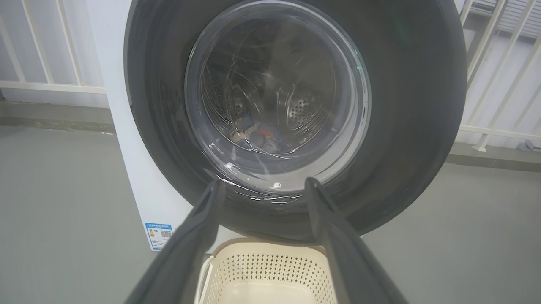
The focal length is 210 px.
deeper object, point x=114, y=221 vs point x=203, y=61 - Point x=114, y=221
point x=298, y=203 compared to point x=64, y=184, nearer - Point x=298, y=203
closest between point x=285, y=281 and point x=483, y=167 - Point x=285, y=281
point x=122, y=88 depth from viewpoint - 0.355 m
